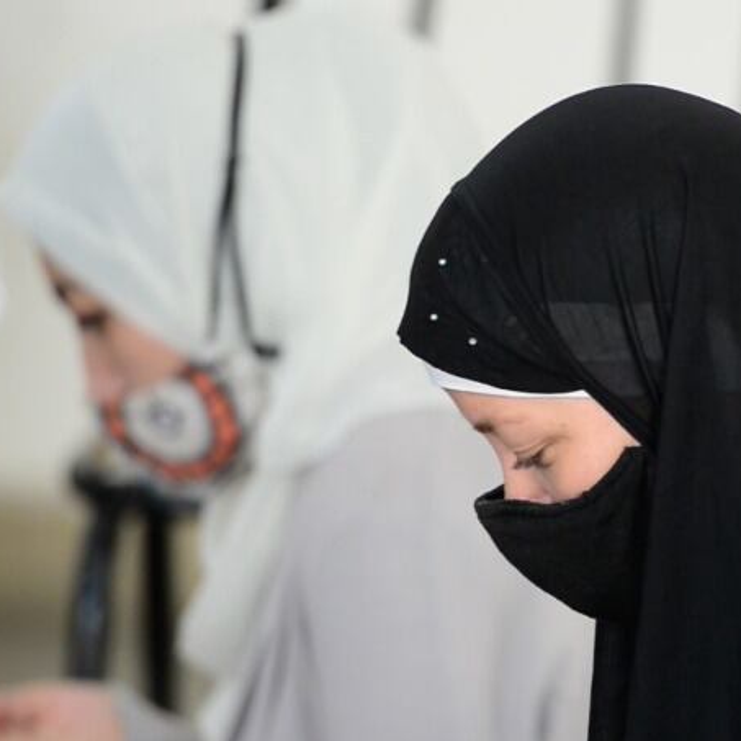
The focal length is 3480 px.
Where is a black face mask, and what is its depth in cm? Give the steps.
Location: (579, 538)
Opposite edges: (485, 529), (643, 543)
Apparent span = √((643 − 485)² + (543 − 529)²) = 159 px
True span ≈ 7.7 cm
Distance from the camera = focal length × true span / apparent span = 3480 × 7.7 / 159 = 168.5 cm
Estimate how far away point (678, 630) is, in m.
1.60
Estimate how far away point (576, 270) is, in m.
1.59
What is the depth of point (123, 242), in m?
2.27
